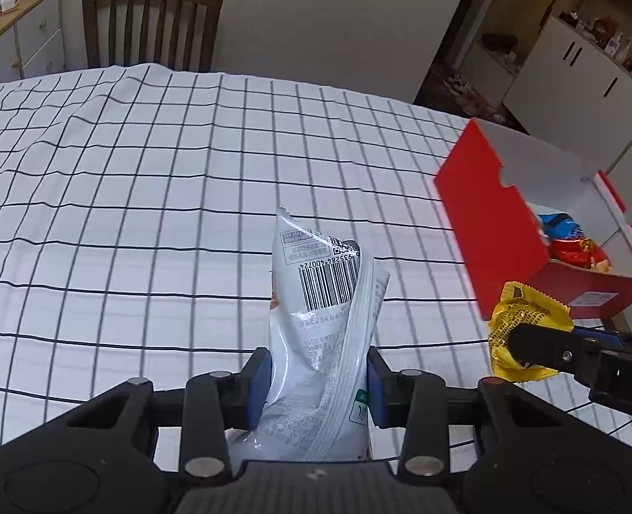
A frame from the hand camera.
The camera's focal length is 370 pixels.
From the checked tablecloth at (119,213), how far is the wooden chair at (152,20)?
Answer:
91.7 centimetres
So how far away from us is the checked tablecloth at (119,213) in this picture?
Answer:
32.0 centimetres
Tell me how far into the scene the spot at (593,28) sits, measured from the camera.
Answer:
158.2 centimetres
depth from camera for the white snack bag at (326,314)
Answer:
13.5 centimetres
Compare the depth of the spot at (382,17) and the wooden chair at (152,20); which is closer to the camera?
Answer:
the wooden chair at (152,20)
From this vantage point, how far off is the spot at (341,139)?
Answer:
46.7 centimetres
